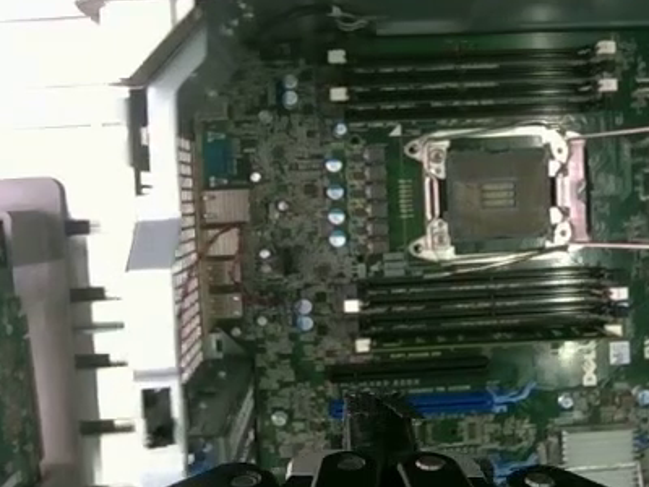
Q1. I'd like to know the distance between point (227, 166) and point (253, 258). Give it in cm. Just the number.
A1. 5.3

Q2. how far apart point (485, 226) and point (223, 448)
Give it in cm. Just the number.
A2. 18.8

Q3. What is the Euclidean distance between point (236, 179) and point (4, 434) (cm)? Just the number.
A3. 17.5

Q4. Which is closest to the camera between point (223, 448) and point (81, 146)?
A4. point (223, 448)

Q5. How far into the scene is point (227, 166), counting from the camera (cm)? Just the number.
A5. 35.2

